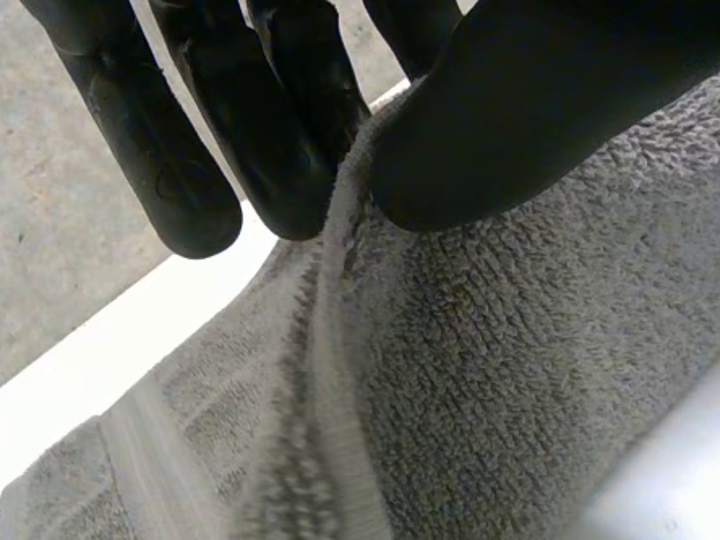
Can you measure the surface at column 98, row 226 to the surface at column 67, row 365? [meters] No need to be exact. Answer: around 0.14 meters
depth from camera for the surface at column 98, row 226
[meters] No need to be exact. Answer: around 0.63 meters
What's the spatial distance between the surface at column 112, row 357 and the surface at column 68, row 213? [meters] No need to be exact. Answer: around 0.16 meters
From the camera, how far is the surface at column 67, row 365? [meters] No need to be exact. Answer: around 0.58 meters
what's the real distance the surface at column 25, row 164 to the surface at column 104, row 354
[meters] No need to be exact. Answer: around 0.20 meters
